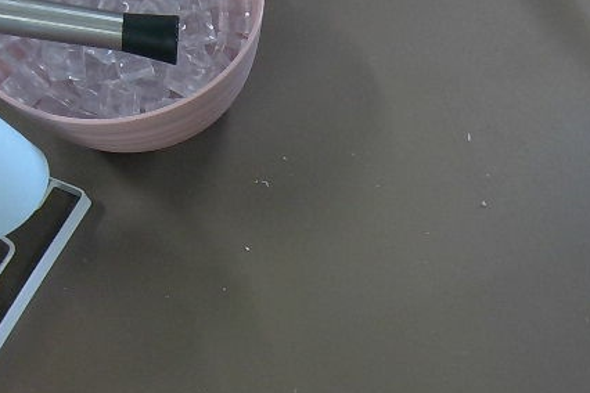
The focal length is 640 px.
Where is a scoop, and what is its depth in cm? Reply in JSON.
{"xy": [148, 36], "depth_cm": 42.7}
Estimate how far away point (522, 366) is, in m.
0.452
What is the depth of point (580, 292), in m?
0.473
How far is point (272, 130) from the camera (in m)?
0.509
